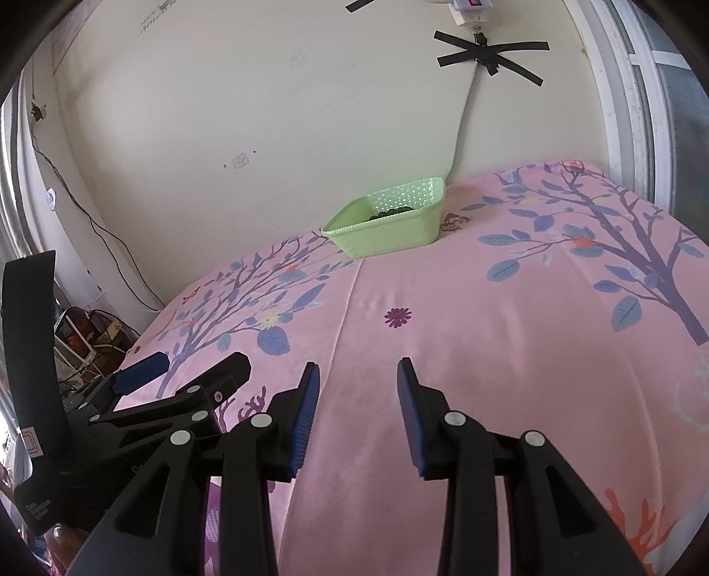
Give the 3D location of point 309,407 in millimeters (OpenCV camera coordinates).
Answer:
(-18, 39, 96)

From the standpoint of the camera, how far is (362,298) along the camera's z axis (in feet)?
0.973

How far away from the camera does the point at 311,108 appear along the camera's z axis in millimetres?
387

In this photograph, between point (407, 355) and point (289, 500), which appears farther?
point (407, 355)

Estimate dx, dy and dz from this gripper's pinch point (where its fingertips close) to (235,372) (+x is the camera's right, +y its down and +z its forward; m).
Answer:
(-0.067, 0.002, 0.007)

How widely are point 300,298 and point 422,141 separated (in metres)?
0.337

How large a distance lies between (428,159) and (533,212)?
21.4cm

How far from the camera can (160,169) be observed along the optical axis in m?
0.468

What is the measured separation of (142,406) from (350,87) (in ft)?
1.636

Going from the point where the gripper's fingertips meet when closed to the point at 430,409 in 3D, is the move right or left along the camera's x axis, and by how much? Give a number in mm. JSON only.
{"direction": "right", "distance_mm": 24}

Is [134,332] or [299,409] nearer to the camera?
[299,409]

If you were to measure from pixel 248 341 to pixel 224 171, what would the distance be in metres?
0.383

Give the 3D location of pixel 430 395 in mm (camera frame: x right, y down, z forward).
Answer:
(27, 34, 93)

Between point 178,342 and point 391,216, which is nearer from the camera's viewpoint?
point 391,216

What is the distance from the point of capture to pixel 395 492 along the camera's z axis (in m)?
0.130

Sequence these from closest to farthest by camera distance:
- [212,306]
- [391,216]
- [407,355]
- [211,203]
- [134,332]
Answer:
1. [407,355]
2. [391,216]
3. [212,306]
4. [211,203]
5. [134,332]

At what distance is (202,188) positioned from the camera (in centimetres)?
49.9

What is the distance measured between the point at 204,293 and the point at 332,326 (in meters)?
0.439

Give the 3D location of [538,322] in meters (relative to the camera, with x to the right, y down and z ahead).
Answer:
(0.140, 0.015, 0.176)

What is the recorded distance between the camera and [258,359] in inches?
11.21

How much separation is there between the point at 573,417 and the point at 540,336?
2.70 inches

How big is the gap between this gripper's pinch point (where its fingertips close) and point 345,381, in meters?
0.090

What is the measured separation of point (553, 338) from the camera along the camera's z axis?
0.523 feet

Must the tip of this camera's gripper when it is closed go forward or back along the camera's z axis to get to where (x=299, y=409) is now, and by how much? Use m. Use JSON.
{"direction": "back", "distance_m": 0.042}

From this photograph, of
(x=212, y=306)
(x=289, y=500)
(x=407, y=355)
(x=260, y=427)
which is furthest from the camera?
(x=212, y=306)

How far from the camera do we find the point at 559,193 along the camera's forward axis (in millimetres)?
317

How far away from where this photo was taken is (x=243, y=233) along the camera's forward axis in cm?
56.8
